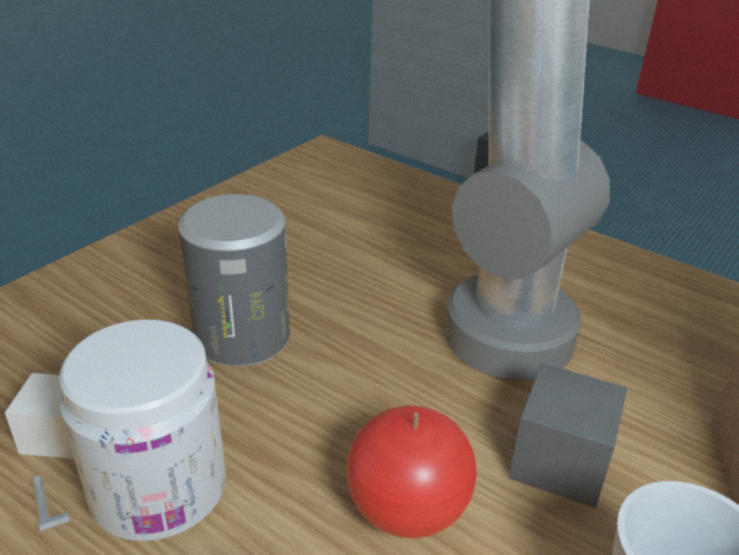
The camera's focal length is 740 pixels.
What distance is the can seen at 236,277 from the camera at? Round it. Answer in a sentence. Its depth is about 0.51 m.
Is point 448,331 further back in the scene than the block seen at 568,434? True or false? true
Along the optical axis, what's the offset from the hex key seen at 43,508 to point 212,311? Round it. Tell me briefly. 0.08 m farther.
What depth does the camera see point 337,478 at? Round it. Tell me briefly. About 0.47 m.
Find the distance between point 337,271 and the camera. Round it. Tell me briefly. Looks like 0.66 m.
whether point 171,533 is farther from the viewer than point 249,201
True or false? false
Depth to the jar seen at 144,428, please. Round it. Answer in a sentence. It's roughly 0.38 m from the lens.
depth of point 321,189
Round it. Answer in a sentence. That's 0.79 m.
